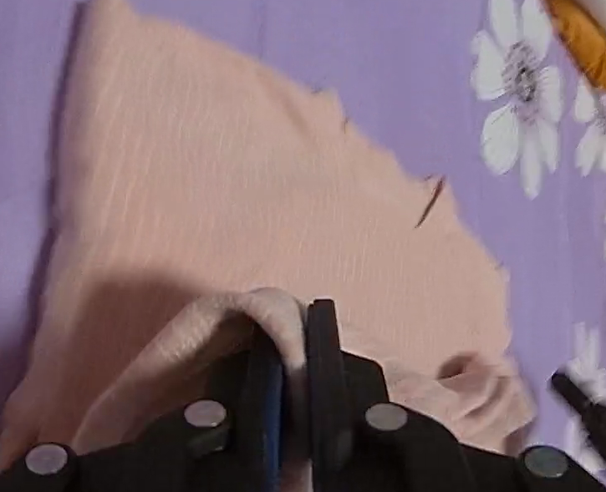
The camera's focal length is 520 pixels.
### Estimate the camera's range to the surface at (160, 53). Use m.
0.192 metres

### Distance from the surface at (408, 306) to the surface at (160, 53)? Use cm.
19.7 centimetres

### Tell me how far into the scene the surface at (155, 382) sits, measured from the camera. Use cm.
10.8 centimetres

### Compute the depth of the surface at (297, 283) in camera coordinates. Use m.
0.232 metres

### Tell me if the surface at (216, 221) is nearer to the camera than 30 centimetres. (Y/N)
Y

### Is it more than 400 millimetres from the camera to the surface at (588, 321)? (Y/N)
Y

